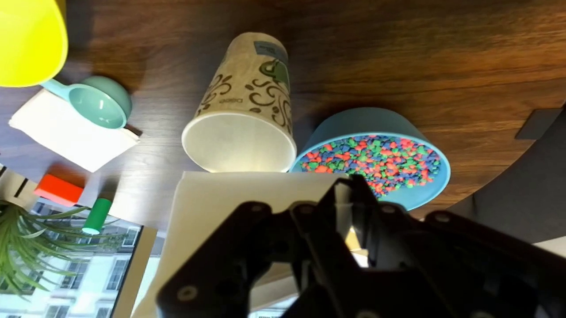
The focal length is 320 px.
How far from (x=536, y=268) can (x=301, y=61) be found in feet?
0.86

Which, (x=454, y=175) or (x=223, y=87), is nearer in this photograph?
(x=223, y=87)

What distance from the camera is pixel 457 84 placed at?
1.063 feet

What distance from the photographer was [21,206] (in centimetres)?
83.9

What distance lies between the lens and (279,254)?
114mm

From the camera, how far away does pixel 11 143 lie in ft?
1.56

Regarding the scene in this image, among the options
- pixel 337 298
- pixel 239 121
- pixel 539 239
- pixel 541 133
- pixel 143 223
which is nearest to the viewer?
pixel 337 298

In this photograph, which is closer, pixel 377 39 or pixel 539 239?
pixel 377 39

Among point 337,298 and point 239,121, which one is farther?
point 239,121

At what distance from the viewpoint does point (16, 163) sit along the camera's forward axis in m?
0.52

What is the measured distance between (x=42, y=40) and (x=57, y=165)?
0.989 feet

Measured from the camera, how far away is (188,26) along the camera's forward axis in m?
0.29

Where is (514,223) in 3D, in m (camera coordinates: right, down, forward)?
(0.872, 0.240, 1.238)

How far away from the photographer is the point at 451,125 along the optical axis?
373 mm

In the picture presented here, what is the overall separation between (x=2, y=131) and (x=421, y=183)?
22.21 inches

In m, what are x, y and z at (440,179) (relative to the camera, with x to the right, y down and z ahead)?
(0.170, 0.021, 0.356)

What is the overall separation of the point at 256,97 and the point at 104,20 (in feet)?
0.58

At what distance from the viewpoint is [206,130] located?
9.53 inches

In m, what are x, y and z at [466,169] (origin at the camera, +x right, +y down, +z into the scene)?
(0.245, 0.012, 0.439)

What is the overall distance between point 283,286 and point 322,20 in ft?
0.77

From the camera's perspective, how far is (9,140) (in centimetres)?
47.1

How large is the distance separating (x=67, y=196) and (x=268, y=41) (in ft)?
1.57

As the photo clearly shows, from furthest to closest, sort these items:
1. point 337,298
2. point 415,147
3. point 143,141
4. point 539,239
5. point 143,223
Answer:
point 539,239, point 143,223, point 143,141, point 415,147, point 337,298
